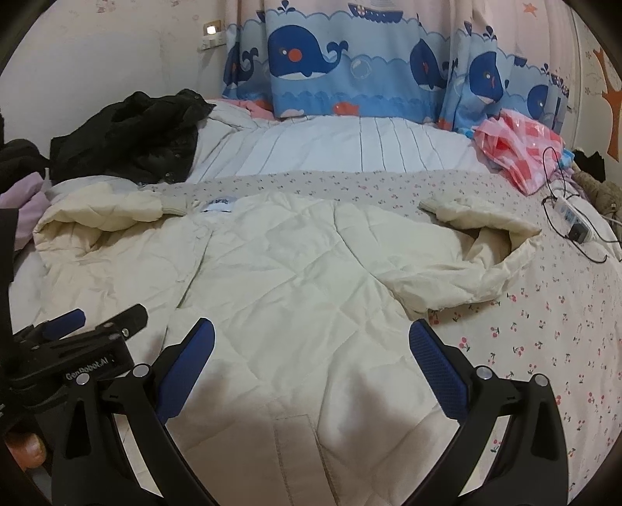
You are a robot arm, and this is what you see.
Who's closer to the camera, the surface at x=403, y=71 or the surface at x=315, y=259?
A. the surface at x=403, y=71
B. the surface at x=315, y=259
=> B. the surface at x=315, y=259
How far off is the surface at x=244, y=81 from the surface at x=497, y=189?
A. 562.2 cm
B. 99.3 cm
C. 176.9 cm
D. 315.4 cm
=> B. 99.3 cm
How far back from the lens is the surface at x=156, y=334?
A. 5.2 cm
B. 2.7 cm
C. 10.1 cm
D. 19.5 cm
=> D. 19.5 cm
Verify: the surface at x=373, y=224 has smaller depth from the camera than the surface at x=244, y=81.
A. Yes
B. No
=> A. Yes
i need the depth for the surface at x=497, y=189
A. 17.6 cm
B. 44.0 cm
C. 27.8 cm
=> B. 44.0 cm
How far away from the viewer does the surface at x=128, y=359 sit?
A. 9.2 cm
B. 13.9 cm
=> A. 9.2 cm
